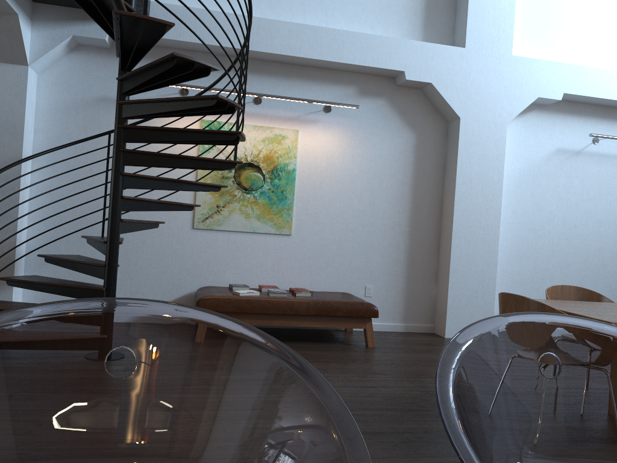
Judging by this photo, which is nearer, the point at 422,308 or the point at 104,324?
the point at 104,324

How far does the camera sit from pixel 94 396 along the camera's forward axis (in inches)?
25.9

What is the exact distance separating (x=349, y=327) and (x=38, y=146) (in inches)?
146

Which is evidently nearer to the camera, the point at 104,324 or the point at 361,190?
the point at 104,324

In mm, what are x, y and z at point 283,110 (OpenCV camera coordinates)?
(-283, -1367, 6048)

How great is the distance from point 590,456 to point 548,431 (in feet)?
0.22

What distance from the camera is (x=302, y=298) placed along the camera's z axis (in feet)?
17.4

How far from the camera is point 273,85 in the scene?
6.02 m

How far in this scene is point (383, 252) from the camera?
6.32 m

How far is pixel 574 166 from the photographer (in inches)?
268

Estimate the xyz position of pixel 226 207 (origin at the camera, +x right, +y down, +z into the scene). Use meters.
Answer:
(-0.91, -0.27, 5.92)

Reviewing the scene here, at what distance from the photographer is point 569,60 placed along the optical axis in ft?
22.2

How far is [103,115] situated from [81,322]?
5.50m

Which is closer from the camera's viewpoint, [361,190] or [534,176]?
[361,190]

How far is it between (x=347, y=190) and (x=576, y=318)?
5.39 meters

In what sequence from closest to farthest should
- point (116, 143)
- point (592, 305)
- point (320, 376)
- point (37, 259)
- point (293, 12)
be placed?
1. point (320, 376)
2. point (592, 305)
3. point (116, 143)
4. point (37, 259)
5. point (293, 12)

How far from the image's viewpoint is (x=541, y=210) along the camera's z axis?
6.73 metres

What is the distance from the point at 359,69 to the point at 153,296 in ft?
11.2

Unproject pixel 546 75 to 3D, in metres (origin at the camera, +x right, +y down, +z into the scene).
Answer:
(2.84, -1.86, 6.38)

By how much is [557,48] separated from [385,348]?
4417mm

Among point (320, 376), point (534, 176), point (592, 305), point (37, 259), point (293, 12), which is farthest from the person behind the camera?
point (534, 176)

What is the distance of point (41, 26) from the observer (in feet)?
17.2

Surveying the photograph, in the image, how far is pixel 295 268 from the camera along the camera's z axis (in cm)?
610
